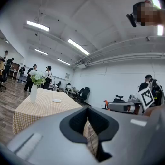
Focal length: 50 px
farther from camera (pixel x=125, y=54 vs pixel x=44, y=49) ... pixel x=44, y=49
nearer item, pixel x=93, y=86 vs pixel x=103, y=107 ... pixel x=103, y=107
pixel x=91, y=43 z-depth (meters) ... 2.35
